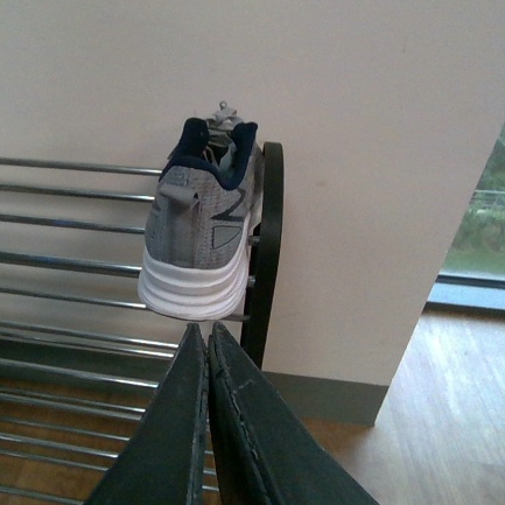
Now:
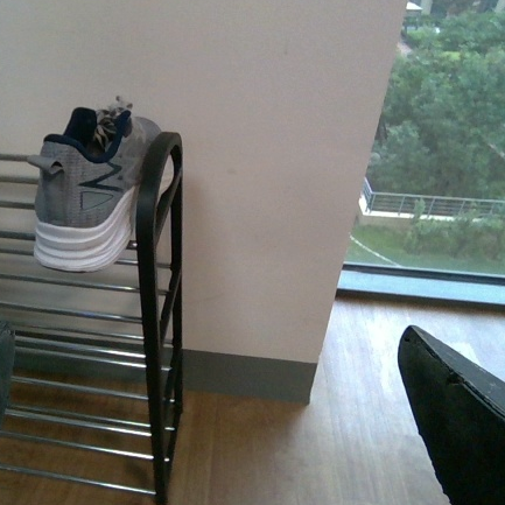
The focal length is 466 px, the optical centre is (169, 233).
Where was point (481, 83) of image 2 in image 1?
out of view
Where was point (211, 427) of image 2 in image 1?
hidden
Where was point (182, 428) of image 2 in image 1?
hidden
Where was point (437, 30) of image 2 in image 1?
hidden
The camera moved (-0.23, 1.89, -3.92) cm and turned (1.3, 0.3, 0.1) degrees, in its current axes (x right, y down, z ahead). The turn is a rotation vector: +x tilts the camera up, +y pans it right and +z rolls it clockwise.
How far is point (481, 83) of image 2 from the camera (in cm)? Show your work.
Same point in image 1: out of view, so can't triangulate
Depth by eye ~ 88.5 cm
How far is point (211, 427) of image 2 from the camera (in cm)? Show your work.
Same point in image 1: hidden, so can't triangulate
Depth by eye ~ 86.2 cm
